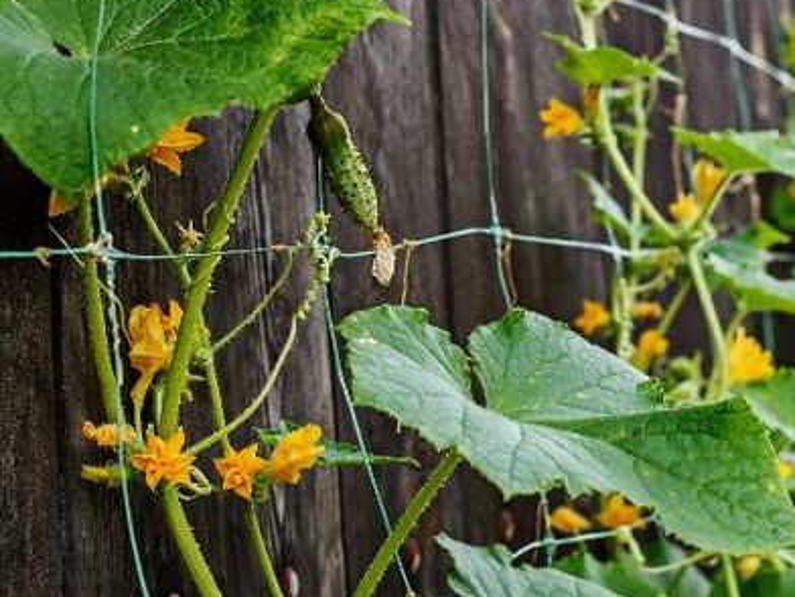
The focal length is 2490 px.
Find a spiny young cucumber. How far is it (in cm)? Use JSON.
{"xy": [343, 165], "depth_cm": 77.6}
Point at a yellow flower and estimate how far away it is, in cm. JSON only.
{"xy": [151, 344], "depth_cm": 76.1}
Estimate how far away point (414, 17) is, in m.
0.987
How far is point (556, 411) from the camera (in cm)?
79.0
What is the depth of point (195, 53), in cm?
71.5
